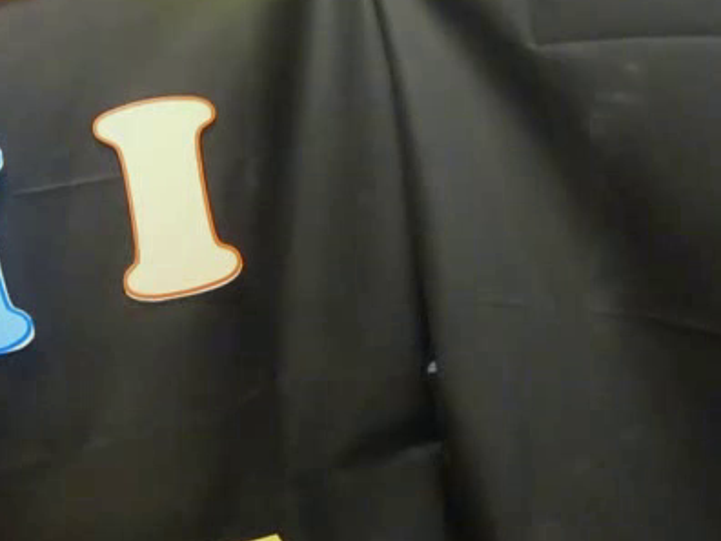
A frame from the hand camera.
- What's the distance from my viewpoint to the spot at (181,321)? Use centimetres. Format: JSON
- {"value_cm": 75.3}
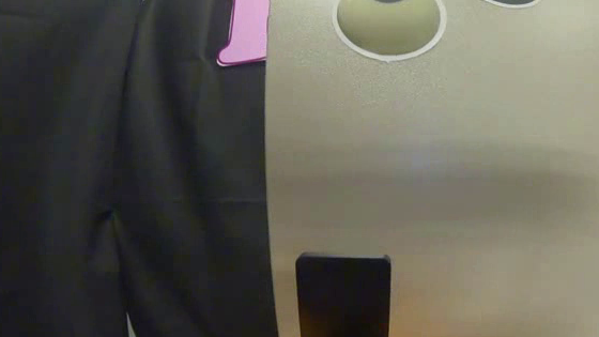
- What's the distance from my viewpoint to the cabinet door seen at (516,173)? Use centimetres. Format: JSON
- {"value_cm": 11.7}
